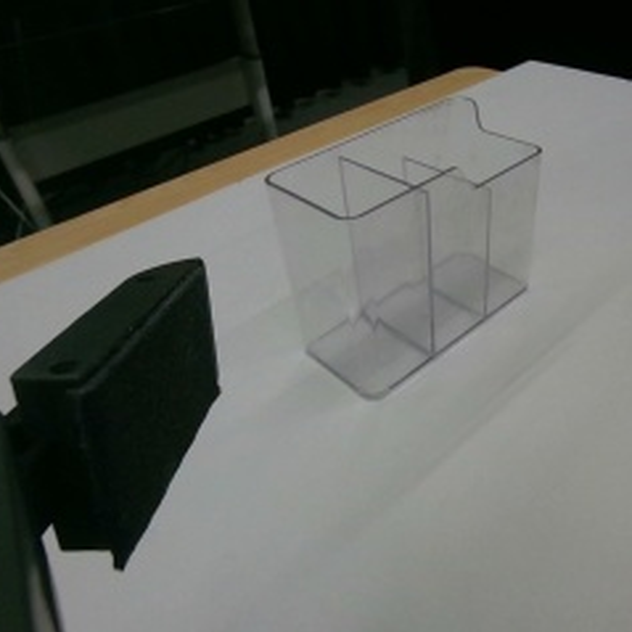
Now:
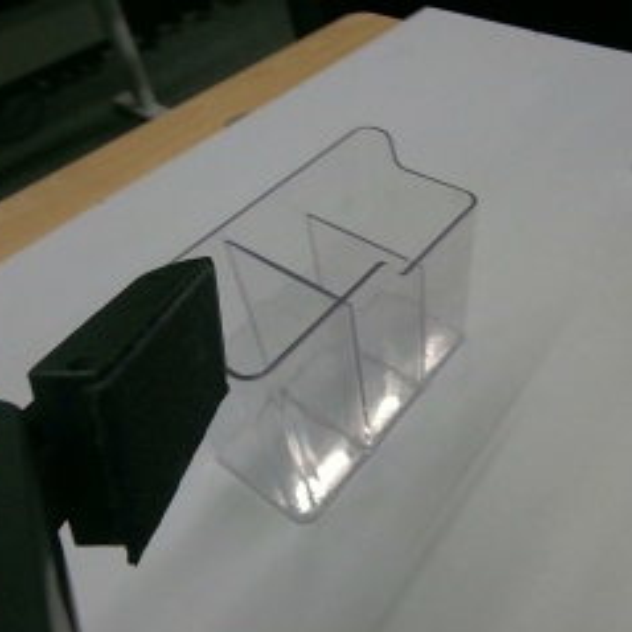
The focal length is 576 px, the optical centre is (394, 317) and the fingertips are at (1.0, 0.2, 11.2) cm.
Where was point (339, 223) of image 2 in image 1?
[427, 163]
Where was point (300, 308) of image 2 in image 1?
[381, 192]
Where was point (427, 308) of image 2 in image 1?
[492, 259]
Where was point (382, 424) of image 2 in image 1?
[446, 340]
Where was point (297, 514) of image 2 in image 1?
[367, 392]
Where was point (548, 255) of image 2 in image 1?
[612, 238]
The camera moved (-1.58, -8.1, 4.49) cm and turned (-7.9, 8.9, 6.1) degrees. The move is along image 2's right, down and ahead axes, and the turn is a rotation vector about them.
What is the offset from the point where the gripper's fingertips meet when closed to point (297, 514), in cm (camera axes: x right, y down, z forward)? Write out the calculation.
Match in image 1: (367, 392)
Lens distortion: small
Without the rotation = (367, 392) rotated by (7.9, -8.9, -6.1) degrees = (281, 320)
Parallax in y = 320 − 514 = -194 px
Pixels from centre = 320 − 317 = 3 px
Depth = (focal length × move down − pixels from centre × move ahead) / parallax = (576 × (-8.1) − 3 × 4.49) / (-194) = (-4665.6 − 13.47) / (-194) = -4679.07 / (-194) = 24.1 cm
Right of the camera = (x − centre x) × depth / focal length = (297 − 394) × 24.1 / 576 = -4.1 cm
Down from the camera = (y − centre y) × depth / focal length = (514 − 317) × 24.1 / 576 = 8.2 cm
Offset = (right, down, depth) − fingertips = (-4.1, 8.2, 24.1) − (1.0, 0.2, 11.2) = (-5.1, 8.0, 12.9) cm
Between the fingers? no
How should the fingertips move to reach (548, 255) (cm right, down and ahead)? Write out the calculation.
Match in image 1: (612, 238)
Lens distortion: small
Without the rotation = (612, 238) rotated by (7.9, -8.9, -6.1) degrees = (506, 142)
Parallax in y = 142 − 255 = -113 px
Pixels from centre = 142 − 317 = -175 px
Depth = (focal length × move down − pixels from centre × move ahead) / parallax = (576 × (-8.1) − (-175) × 4.49) / (-113) = (-4665.6 − (-785.75)) / (-113) = -3879.85 / (-113) = 34.3 cm
Right of the camera = (x − centre x) × depth / focal length = (548 − 394) × 34.3 / 576 = 9.2 cm
Down from the camera = (y − centre y) × depth / focal length = (255 − 317) × 34.3 / 576 = -3.7 cm
Offset = (right, down, depth) − fingertips = (9.2, -3.7, 34.3) − (1.0, 0.2, 11.2) = (8.2, -3.9, 23.1) cm
Between the fingers? no
